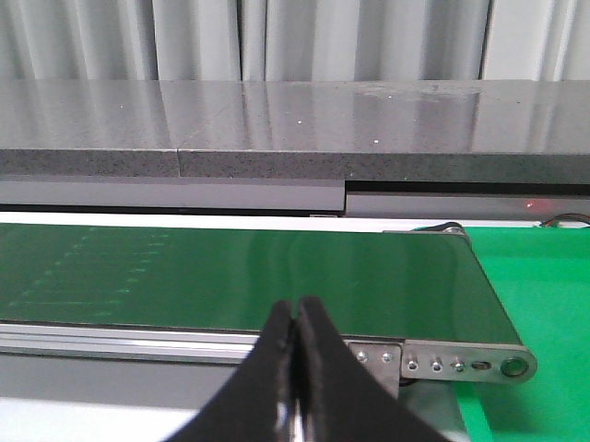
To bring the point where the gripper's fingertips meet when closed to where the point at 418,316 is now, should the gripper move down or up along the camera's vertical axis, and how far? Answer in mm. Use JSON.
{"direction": "down", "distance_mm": 41}

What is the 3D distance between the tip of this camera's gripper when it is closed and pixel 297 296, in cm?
22.5

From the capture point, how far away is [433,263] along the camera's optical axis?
1.248ft

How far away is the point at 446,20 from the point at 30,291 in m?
1.113

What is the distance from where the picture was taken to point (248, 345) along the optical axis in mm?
304

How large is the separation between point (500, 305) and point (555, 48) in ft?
3.303

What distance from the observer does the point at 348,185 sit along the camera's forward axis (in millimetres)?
628

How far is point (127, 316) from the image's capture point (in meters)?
0.320

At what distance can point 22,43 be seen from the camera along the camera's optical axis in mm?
1235

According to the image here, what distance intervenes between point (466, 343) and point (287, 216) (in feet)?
1.272

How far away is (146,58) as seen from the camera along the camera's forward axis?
1218 mm

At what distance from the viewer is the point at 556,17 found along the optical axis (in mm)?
1060

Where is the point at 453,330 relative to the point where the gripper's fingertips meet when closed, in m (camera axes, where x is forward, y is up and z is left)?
(0.185, -0.047, -0.103)

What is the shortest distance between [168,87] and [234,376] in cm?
109.9

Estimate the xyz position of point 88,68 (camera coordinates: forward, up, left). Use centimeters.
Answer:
(122.7, 38.0, 54.4)

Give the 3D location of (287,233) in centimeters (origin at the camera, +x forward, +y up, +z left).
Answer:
(43.2, -2.2, 0.5)

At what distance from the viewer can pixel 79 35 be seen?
1.208 metres

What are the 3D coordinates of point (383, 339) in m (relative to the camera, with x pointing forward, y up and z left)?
(0.296, -0.084, -0.060)

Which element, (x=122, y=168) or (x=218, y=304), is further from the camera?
(x=122, y=168)

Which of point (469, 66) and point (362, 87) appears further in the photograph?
point (469, 66)

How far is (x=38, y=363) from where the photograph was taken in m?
0.377

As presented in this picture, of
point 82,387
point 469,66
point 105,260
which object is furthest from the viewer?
point 469,66

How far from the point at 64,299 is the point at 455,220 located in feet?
1.586

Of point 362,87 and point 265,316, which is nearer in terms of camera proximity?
point 265,316

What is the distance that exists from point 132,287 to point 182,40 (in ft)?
3.300

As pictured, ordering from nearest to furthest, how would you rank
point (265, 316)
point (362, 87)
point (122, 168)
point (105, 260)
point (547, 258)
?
point (265, 316) → point (105, 260) → point (547, 258) → point (122, 168) → point (362, 87)

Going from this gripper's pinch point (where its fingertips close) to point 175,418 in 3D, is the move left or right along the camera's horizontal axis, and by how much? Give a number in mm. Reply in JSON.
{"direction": "left", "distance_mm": 86}
